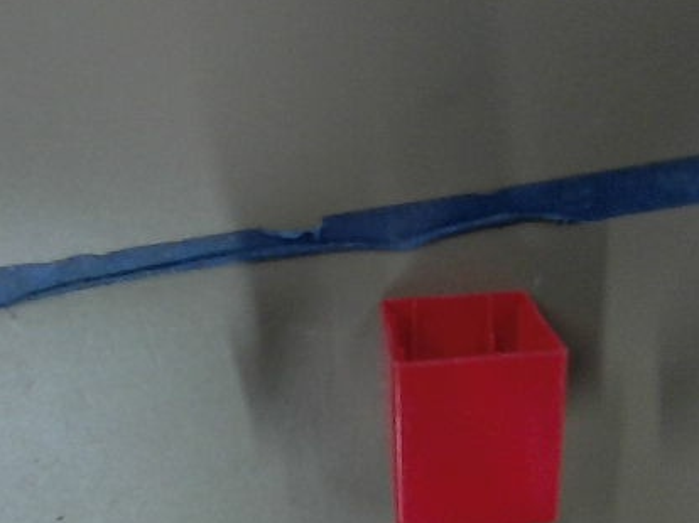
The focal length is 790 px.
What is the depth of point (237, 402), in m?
0.180
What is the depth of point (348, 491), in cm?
18.7
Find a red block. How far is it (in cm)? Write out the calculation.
Pixel: (476, 360)
Edge pixels: (394, 445), (561, 433)
Span in the image = √((561 − 394)² + (445 − 433)²) = 167 px
True span ≈ 3.1 cm
Distance = focal length × true span / span in the image = 790 × 3.1 / 167 = 14.7 cm
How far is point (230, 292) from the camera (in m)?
0.171
